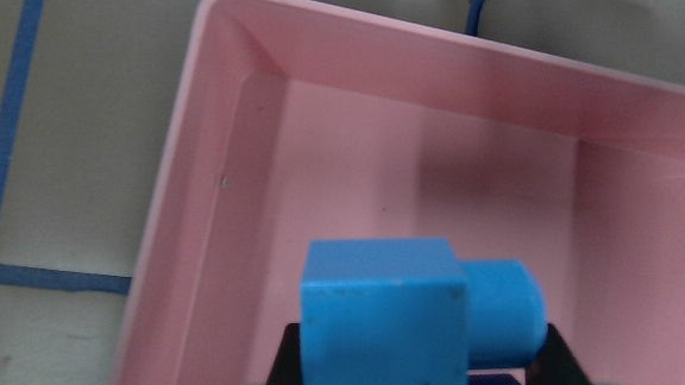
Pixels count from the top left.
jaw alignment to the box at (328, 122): Left: 4.5 cm; up: 5.4 cm.
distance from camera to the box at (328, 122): 31.9 cm.
